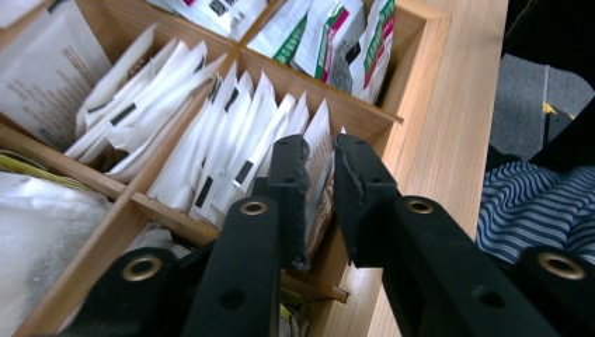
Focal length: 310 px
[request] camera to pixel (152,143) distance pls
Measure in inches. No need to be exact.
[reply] 4
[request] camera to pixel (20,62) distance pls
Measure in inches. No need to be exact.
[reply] 4
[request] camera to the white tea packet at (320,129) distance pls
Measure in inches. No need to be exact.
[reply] 5
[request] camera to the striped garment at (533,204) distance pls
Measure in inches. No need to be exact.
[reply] 10
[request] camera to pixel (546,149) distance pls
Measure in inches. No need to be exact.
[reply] 16
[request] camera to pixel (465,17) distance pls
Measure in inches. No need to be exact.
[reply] 11
